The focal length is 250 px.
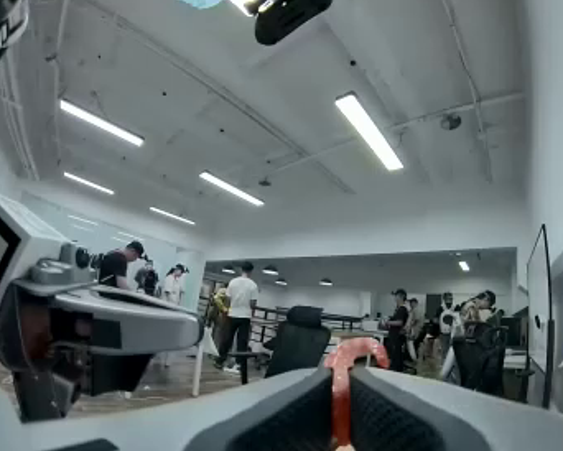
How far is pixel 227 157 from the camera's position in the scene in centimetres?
478.0

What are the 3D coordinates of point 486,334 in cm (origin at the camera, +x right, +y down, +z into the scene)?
(118.2, 64.5, 106.1)

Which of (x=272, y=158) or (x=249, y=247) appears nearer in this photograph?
(x=272, y=158)

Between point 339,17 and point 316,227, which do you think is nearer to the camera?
point 339,17

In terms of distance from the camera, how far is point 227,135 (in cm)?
412.5

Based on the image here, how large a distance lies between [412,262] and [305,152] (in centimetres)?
333.2

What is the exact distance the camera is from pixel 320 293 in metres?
5.47

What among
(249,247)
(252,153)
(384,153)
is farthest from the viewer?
(249,247)

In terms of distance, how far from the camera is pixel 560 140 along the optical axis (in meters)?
0.82

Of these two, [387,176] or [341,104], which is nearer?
[341,104]

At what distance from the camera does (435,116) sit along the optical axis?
1.99 meters

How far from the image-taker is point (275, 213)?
20.020ft

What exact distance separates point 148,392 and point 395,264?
489.2 cm

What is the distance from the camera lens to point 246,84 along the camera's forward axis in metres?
2.84

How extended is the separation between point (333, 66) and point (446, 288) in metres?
4.75

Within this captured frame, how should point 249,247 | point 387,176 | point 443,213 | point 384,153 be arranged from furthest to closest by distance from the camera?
point 249,247 → point 387,176 → point 443,213 → point 384,153

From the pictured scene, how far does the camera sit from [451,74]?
5.865 ft

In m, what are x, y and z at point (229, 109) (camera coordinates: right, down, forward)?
(-0.778, -1.651, 3.506)

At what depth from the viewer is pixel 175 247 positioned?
6635mm

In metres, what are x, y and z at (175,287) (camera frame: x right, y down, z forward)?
(-1.989, 1.101, 4.527)

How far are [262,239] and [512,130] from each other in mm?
5357

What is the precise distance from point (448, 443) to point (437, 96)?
2.87 meters

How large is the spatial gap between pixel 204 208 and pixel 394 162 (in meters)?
5.71
